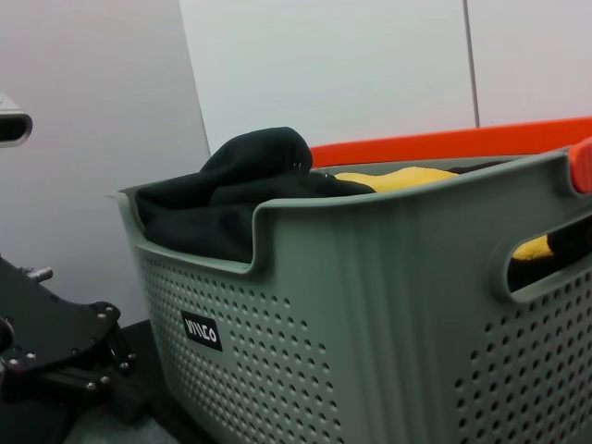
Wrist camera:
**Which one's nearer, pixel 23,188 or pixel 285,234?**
Looks like pixel 285,234.

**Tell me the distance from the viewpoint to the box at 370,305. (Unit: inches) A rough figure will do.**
Maybe 10 inches.

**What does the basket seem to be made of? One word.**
Plastic

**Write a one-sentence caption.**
A grey-green perforated basket with an orange-red rim behind it holds black and yellow fabric.

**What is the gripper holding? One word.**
Nothing

